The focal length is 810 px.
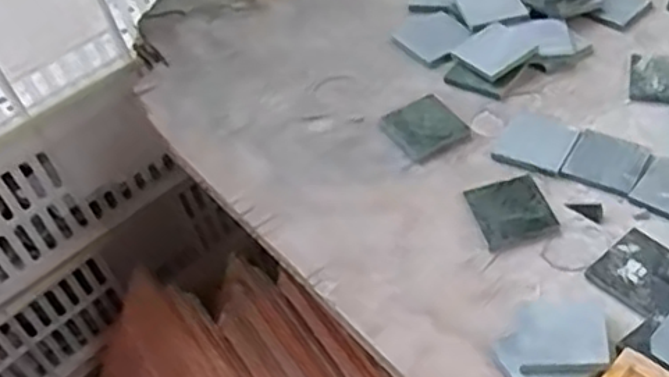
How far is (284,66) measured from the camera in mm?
632

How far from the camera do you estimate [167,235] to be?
88.9 cm

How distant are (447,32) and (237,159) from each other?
0.192 m

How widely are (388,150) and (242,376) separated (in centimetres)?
25.1

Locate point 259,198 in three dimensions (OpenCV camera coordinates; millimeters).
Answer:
(-49, 7, 557)

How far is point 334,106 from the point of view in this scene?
1.963 ft

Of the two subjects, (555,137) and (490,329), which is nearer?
(490,329)

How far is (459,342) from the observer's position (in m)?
0.452

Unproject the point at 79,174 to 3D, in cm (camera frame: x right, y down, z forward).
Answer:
(-21.9, -1.2, 75.1)

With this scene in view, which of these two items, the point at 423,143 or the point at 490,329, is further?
the point at 423,143

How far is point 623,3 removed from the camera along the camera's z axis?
63.1 cm

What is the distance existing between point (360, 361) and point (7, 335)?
36.5 cm

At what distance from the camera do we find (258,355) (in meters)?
0.693

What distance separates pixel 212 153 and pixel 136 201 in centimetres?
25.0

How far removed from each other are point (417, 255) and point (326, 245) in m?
0.059

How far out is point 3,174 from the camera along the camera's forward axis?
2.306 ft

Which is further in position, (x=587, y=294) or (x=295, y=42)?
(x=295, y=42)

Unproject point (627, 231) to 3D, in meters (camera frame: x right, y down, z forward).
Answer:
(0.183, 0.027, 0.489)

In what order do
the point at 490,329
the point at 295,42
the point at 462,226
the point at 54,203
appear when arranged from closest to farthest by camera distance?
the point at 490,329, the point at 462,226, the point at 295,42, the point at 54,203

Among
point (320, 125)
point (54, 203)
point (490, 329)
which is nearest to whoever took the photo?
point (490, 329)

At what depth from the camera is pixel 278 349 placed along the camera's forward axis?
68.4cm

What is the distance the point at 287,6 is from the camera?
0.701m

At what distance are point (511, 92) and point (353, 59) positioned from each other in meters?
0.127
